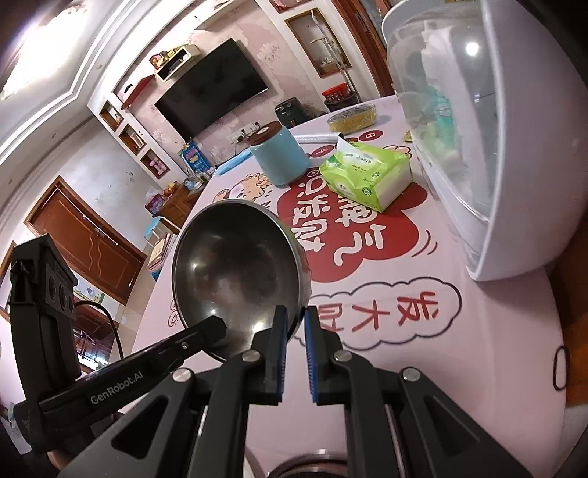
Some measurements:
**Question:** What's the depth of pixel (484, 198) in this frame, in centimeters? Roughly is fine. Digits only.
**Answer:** 12

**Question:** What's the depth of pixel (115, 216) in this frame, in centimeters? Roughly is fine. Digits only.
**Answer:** 267

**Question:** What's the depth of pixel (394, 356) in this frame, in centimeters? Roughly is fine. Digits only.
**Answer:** 21

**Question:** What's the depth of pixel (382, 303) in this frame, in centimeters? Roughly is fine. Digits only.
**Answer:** 25

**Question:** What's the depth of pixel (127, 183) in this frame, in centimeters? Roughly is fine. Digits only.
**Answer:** 287

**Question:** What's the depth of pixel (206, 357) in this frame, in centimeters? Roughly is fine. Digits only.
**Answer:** 34

